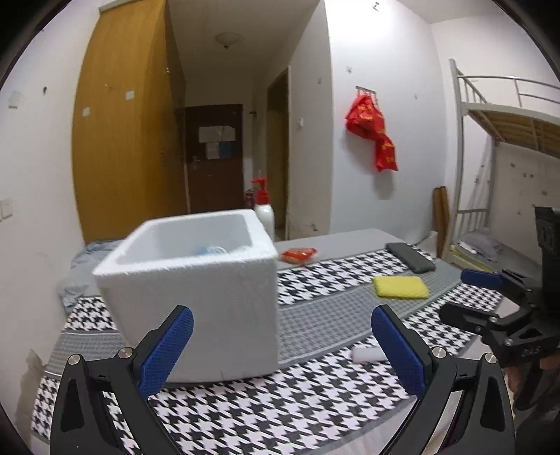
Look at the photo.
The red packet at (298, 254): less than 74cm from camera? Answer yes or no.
Yes.

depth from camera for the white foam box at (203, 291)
16.6cm.

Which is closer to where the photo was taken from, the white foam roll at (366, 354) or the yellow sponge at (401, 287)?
The white foam roll.

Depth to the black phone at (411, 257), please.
49.5cm.

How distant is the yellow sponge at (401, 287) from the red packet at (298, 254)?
24.6cm.

